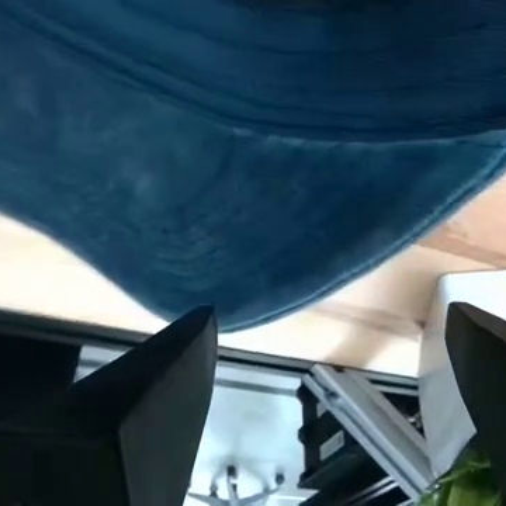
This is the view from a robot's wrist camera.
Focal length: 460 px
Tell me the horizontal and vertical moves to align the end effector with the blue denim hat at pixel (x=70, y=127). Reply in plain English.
Adjust 0.076 meters to the left and 0.044 meters up.
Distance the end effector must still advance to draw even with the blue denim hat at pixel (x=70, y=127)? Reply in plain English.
Around 0.038 meters forward.
